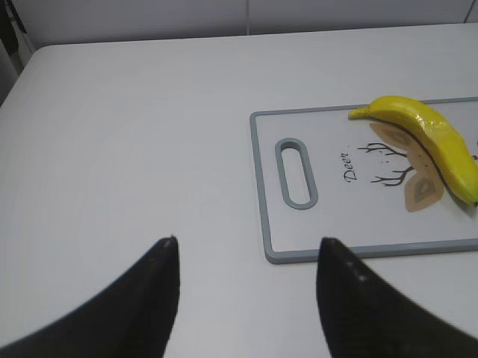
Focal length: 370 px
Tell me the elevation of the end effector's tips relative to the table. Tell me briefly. The drop is 236 millimeters.
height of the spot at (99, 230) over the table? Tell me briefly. Its height is 0 millimeters.
